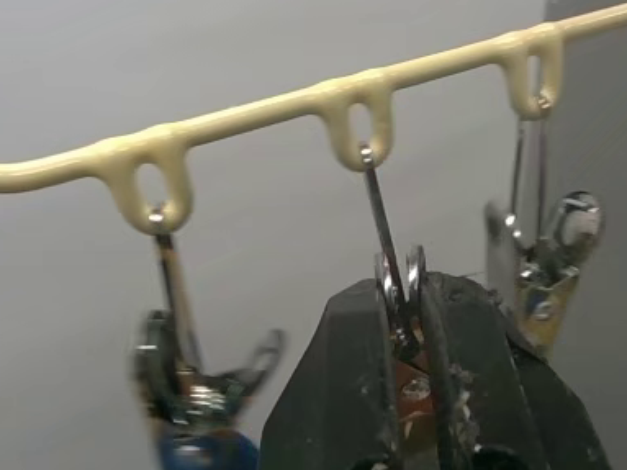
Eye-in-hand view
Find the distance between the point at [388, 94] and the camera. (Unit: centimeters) 11.5 cm
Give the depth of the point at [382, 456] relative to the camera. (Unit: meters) 0.065 m
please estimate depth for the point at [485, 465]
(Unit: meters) 0.063 m
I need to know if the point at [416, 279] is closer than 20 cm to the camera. yes
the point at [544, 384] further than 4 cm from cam yes
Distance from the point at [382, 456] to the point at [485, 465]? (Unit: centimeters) 1.0 cm
